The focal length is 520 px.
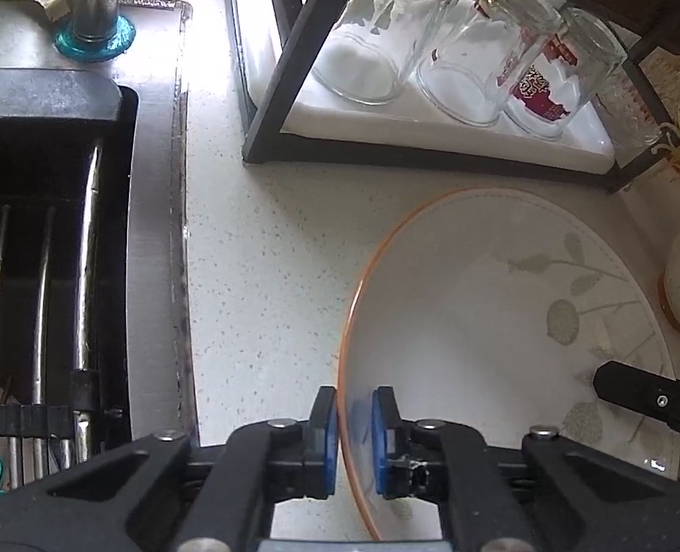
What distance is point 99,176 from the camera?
21.9cm

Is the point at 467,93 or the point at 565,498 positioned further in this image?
the point at 467,93

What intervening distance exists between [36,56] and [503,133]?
0.269m

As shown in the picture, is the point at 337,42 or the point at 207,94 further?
the point at 337,42

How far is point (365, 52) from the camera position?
28.6 centimetres

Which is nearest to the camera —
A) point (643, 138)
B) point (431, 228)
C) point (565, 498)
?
point (565, 498)

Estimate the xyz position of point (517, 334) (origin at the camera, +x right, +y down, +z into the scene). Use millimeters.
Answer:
(76, 25, 211)

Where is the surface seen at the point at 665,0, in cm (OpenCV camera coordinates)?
(23.0, -19.8, 27.5)

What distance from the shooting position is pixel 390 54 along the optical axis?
292mm

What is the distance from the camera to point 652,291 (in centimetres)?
33.5

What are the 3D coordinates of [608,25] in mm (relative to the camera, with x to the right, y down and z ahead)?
(191, -181, 303)

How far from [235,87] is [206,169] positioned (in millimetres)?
58

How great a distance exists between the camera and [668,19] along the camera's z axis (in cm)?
28.7

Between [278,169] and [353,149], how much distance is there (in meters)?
0.040

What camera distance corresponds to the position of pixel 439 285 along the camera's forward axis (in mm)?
194

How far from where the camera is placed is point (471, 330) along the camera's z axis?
203 mm

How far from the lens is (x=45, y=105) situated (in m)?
0.209

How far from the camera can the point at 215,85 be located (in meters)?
0.252

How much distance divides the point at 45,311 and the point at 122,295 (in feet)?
0.294

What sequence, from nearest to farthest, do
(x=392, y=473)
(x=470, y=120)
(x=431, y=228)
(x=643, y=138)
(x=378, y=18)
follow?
(x=392, y=473)
(x=431, y=228)
(x=378, y=18)
(x=470, y=120)
(x=643, y=138)

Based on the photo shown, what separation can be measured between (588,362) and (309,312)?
13.0cm

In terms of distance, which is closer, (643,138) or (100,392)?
(100,392)

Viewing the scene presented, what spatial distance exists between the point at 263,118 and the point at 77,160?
3.96 inches
